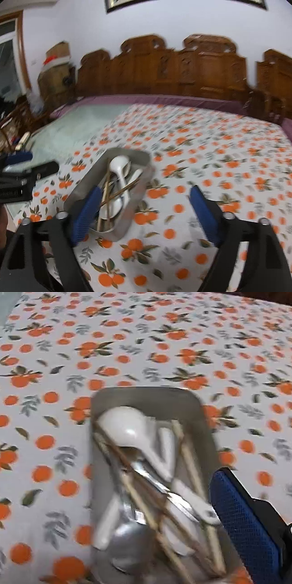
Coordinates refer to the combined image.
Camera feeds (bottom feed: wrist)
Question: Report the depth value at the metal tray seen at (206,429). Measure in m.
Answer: Roughly 0.296 metres

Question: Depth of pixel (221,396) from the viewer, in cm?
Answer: Roughly 40.2 centimetres

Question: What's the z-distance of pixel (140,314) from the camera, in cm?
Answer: Roughly 53.3 centimetres

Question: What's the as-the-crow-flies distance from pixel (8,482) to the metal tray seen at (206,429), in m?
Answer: Roughly 0.212 metres

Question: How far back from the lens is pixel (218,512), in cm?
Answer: Roughly 11.5 centimetres

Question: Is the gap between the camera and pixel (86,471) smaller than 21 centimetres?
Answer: No

